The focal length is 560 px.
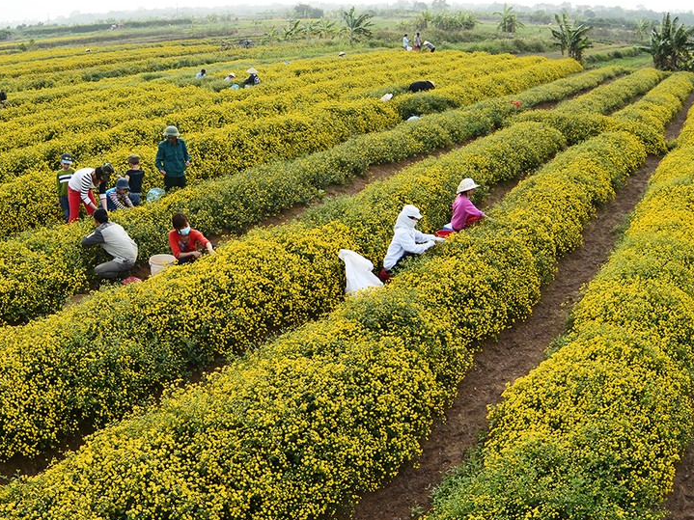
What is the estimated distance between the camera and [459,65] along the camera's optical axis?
118 ft

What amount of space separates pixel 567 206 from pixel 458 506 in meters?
9.65

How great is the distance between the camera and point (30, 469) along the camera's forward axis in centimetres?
737

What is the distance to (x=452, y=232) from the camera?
12.3m

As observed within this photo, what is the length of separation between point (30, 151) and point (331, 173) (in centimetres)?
911

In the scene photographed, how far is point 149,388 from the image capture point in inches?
331

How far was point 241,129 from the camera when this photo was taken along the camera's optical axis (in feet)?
61.1

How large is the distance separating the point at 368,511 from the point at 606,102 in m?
26.2

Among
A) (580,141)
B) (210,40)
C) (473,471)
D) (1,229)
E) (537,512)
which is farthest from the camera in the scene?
(210,40)

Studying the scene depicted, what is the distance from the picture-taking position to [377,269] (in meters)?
11.9

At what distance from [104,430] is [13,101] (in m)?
24.0

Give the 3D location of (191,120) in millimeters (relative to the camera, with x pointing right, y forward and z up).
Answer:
(-5715, 20492, 5155)

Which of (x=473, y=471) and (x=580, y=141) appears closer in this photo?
(x=473, y=471)

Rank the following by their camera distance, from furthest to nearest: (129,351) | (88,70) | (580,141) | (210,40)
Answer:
(210,40) → (88,70) → (580,141) → (129,351)

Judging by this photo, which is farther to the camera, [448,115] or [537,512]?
[448,115]

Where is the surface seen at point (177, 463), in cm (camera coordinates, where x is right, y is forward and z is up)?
(-190, 629, -228)

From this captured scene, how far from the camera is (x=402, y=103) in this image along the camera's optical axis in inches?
954

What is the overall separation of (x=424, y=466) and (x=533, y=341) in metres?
3.79

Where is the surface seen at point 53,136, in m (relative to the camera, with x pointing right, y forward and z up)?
(-10.36, 19.76, 4.37)

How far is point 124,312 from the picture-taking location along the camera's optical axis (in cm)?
888

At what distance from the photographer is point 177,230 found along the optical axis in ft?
36.4

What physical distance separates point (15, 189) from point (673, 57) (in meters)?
48.4

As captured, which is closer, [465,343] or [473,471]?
[473,471]
